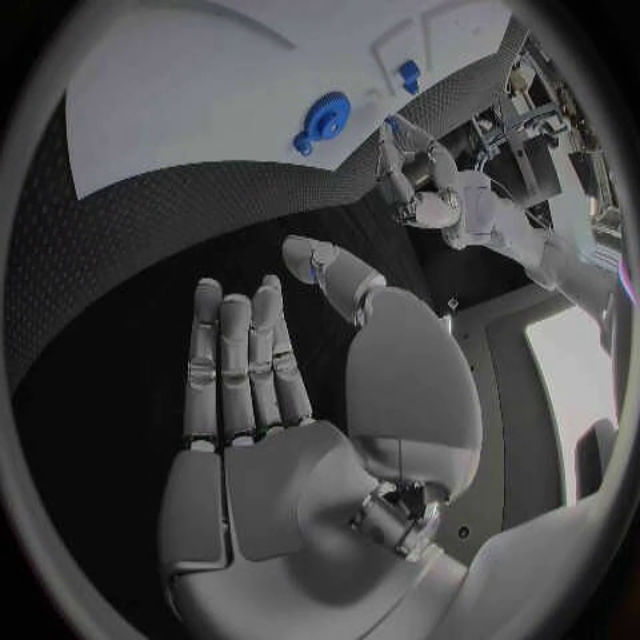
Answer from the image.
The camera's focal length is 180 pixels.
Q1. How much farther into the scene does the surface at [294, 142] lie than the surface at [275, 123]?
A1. roughly 4.1cm

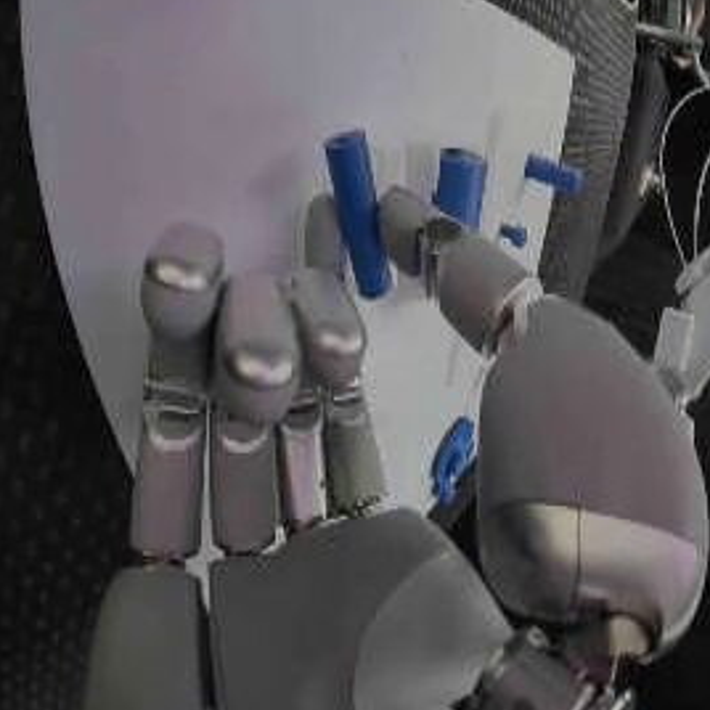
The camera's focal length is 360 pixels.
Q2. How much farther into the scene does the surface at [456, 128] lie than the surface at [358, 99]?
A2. roughly 4.2cm

